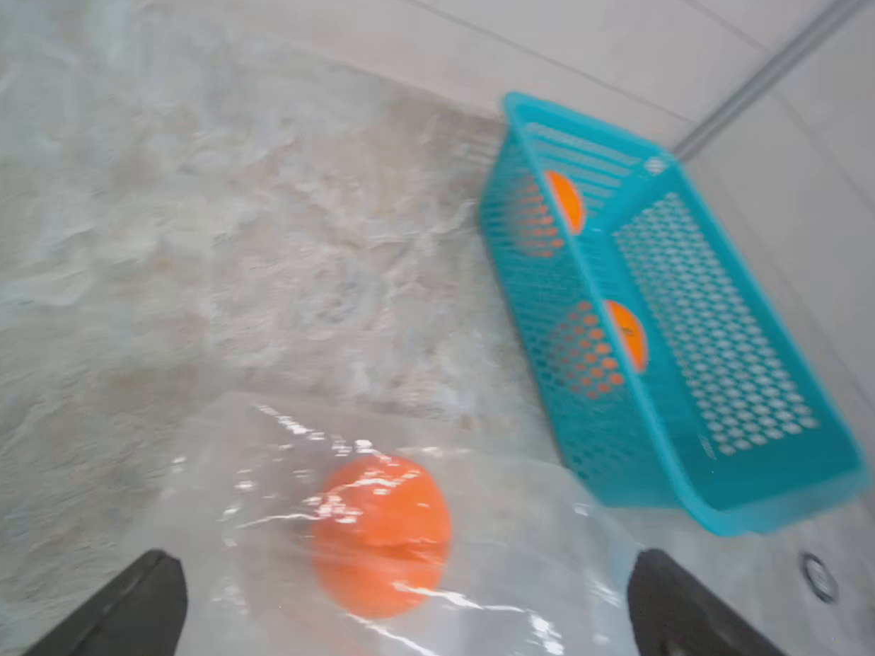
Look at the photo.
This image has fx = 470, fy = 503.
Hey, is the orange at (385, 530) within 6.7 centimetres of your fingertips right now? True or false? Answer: False.
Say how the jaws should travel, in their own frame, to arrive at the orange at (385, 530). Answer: 1.0 centimetres left, 11.4 centimetres down and 9.8 centimetres forward.
